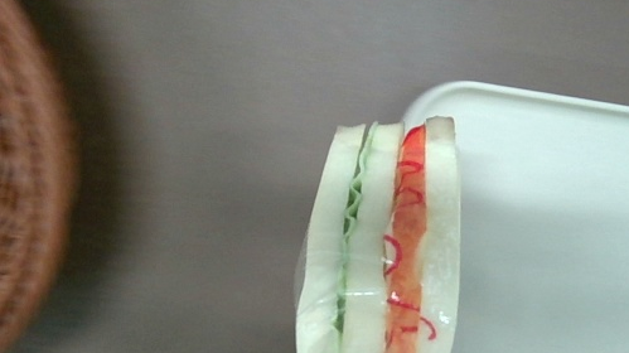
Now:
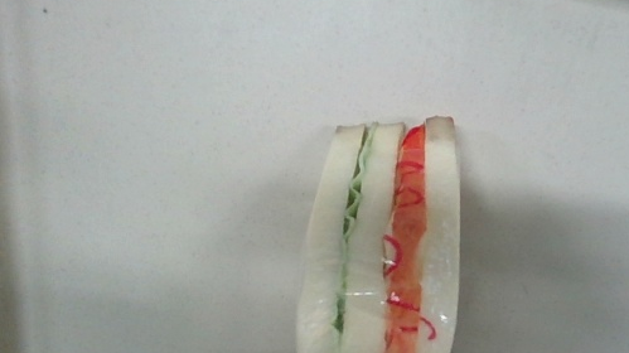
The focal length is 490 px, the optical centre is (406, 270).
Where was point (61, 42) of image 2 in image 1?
hidden
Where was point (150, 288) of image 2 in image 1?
[472, 349]
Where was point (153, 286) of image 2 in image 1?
[474, 348]
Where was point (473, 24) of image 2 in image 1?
out of view
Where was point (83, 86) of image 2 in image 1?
hidden
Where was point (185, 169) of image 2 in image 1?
[513, 268]
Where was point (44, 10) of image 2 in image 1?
hidden
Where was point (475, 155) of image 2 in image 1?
out of view
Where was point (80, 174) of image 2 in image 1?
hidden
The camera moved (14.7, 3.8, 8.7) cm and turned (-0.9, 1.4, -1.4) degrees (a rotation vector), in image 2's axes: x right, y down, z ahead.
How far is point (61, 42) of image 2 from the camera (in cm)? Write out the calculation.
Same point in image 1: hidden, so can't triangulate
Depth by eye ≈ 18.5 cm
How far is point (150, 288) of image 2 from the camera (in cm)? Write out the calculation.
Same point in image 1: (472, 349)
Lens distortion: small
With the camera's turn undone = (472, 349) rotated by (0.9, -1.4, 1.4) degrees = (458, 342)
Parallax in x = 458 - 150 = 308 px
Pixels from centre = 458 - 406 = 52 px
Depth = (focal length * move right - pixels from centre * move ahead) / parallax = (490 * 14.7 - 52 * 8.7) / 308 = (7203 - 452.4) / 308 = 6750.6 / 308 = 21.9 cm
